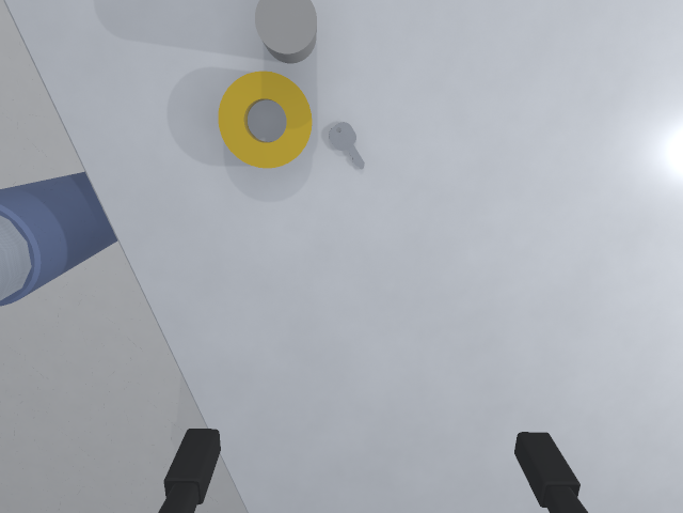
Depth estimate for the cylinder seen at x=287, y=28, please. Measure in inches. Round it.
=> 12 inches.
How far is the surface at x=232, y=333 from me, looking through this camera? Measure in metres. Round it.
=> The camera is 0.42 metres from the surface at x=232, y=333.
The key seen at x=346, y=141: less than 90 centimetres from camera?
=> Yes.
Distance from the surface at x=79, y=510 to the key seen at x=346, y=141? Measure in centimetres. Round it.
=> Close to 174 centimetres.
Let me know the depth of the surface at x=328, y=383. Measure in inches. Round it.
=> Close to 17 inches.
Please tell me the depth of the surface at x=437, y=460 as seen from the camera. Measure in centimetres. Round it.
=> It's about 47 centimetres away.
